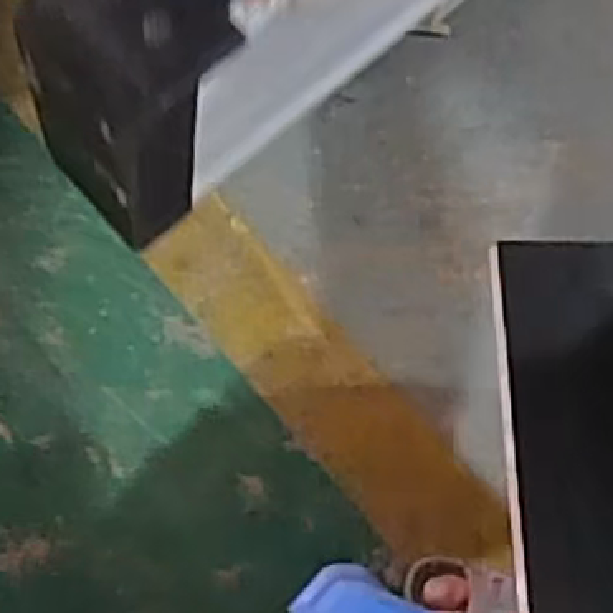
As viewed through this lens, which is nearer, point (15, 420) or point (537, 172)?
point (15, 420)

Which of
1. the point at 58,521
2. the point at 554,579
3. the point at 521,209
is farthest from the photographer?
the point at 521,209

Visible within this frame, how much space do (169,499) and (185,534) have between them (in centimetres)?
3.6

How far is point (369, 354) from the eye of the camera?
1136 millimetres

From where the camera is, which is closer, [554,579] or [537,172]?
[554,579]

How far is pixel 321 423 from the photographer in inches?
43.84

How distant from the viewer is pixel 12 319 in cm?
110.1

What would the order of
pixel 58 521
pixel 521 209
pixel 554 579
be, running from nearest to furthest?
1. pixel 554 579
2. pixel 58 521
3. pixel 521 209

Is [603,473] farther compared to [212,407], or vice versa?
[212,407]

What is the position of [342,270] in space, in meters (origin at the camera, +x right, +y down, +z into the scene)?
(0.036, -0.038, 1.149)

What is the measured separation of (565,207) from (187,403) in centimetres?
45.9

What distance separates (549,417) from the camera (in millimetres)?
664

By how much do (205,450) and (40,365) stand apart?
184 mm

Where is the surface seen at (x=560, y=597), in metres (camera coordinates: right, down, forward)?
(0.138, 0.159, 0.643)

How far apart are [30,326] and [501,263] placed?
584 mm

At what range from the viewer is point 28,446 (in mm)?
1067

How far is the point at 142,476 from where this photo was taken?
1.076 metres

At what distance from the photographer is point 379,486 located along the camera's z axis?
1.101 m

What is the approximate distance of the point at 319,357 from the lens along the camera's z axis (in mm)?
1128

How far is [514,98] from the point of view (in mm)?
1224

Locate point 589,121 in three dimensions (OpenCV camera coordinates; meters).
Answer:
(0.304, -0.202, 1.235)

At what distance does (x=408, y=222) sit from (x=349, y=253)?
7.5 cm

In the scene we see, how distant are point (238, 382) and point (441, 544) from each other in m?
0.244
